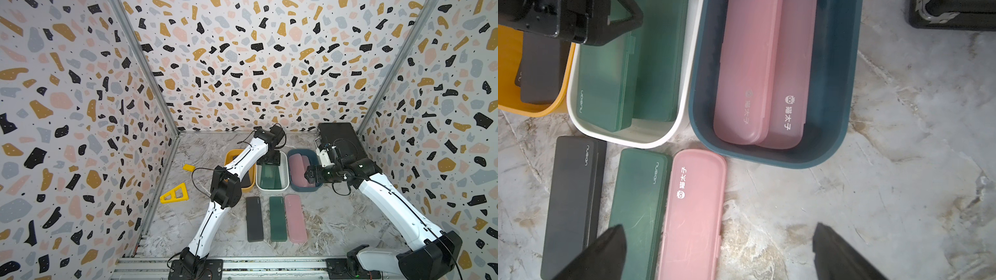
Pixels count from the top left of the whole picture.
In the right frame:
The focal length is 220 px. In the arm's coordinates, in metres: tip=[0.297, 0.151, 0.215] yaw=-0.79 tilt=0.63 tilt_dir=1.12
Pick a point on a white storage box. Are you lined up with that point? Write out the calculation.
White storage box: pixel (629, 141)
Where the gripper would land if it went straight down: (757, 174)
Gap right in the image: about -0.144 m
Gap up in the image: about 0.040 m
Image right, in the arm's axes = (cos(yaw), sin(yaw)) = (cos(-0.79), sin(-0.79)) = (0.704, -0.710)
Image up, in the arm's axes = (-sin(yaw), cos(yaw)) = (0.710, 0.704)
Move = gap right * image right + gap up * image up = -0.144 * (0.704, -0.710) + 0.040 * (0.710, 0.704) = (-0.073, 0.130) m
Target = tip + move = (0.297, 0.151) + (-0.073, 0.130) = (0.224, 0.281) m
Distance to move = sqrt((-0.073)^2 + 0.130^2) = 0.149 m
Lined up (within 0.02 m)? 0.149 >= 0.02, so no
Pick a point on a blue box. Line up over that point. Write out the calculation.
Blue box: pixel (848, 55)
Where the gripper would land if it went straight down: (757, 174)
Gap right in the image: about 0.098 m
Gap up in the image: about 0.120 m
Image right, in the arm's axes = (cos(yaw), sin(yaw)) = (cos(-0.79), sin(-0.79)) = (0.704, -0.710)
Image up, in the arm's axes = (-sin(yaw), cos(yaw)) = (0.710, 0.704)
Move = gap right * image right + gap up * image up = 0.098 * (0.704, -0.710) + 0.120 * (0.710, 0.704) = (0.154, 0.015) m
Target = tip + move = (0.297, 0.151) + (0.154, 0.015) = (0.451, 0.166) m
Distance to move = sqrt(0.154^2 + 0.015^2) = 0.155 m
Already lined up (within 0.02 m)? 0.155 >= 0.02, so no
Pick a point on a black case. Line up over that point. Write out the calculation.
Black case: pixel (541, 71)
Where the gripper would land if it went straight down: (757, 174)
Gap right in the image: about -0.294 m
Gap up in the image: about 0.131 m
Image right, in the arm's axes = (cos(yaw), sin(yaw)) = (cos(-0.79), sin(-0.79)) = (0.704, -0.710)
Image up, in the arm's axes = (-sin(yaw), cos(yaw)) = (0.710, 0.704)
Move = gap right * image right + gap up * image up = -0.294 * (0.704, -0.710) + 0.131 * (0.710, 0.704) = (-0.114, 0.301) m
Target = tip + move = (0.297, 0.151) + (-0.114, 0.301) = (0.183, 0.452) m
Distance to move = sqrt((-0.114)^2 + 0.301^2) = 0.322 m
Already lined up (within 0.02 m)? 0.322 >= 0.02, so no
